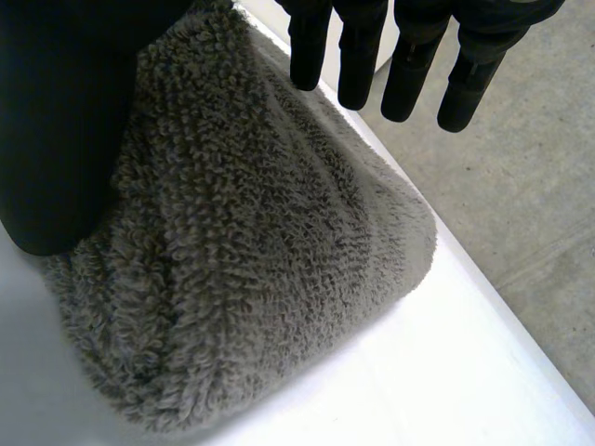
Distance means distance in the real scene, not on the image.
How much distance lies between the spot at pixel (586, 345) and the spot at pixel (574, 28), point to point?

54.1 centimeters.

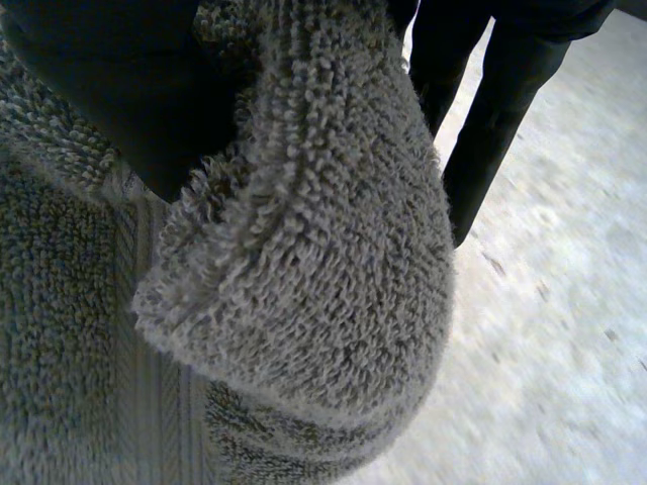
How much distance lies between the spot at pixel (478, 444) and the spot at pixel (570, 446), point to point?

11.2 centimeters.

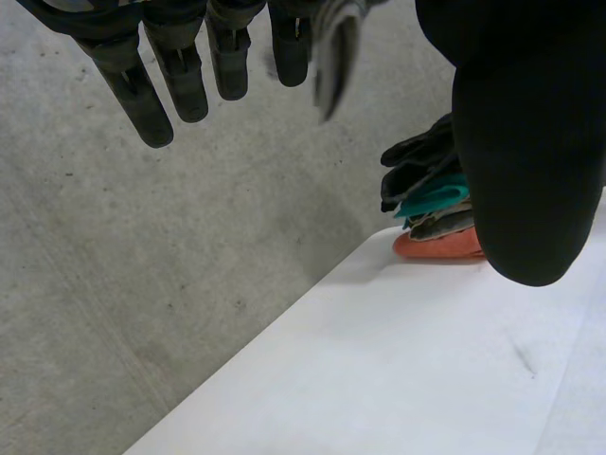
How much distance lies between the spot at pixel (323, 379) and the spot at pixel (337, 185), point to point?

54.7 centimeters.

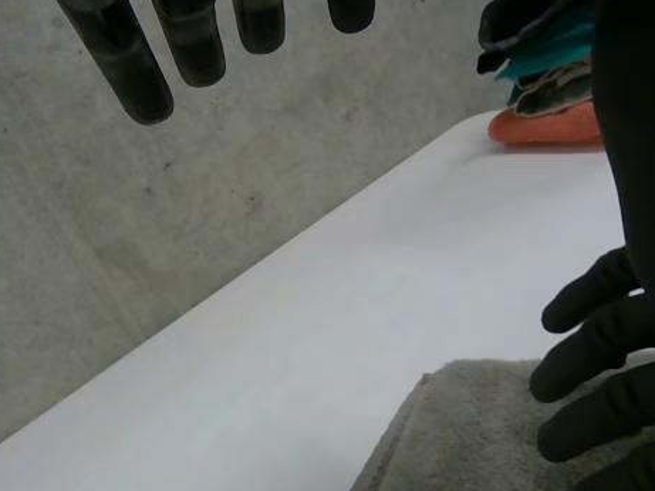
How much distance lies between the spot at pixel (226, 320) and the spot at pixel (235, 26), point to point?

37.6 centimeters.

